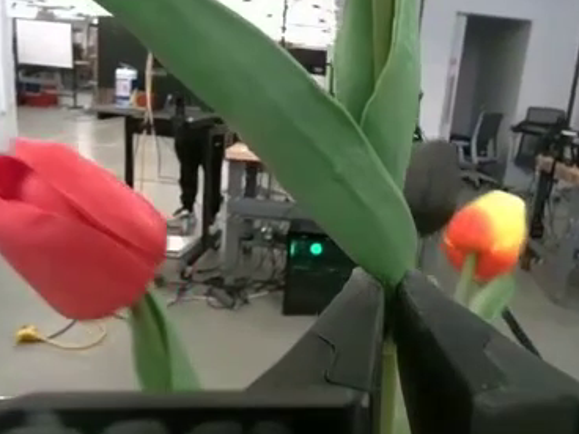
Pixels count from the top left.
object width the flower at <76, 230>: 3 centimeters
the flower at <76, 230> max extent: 5 centimeters
the flower at <76, 230> camera depth: 12 centimeters
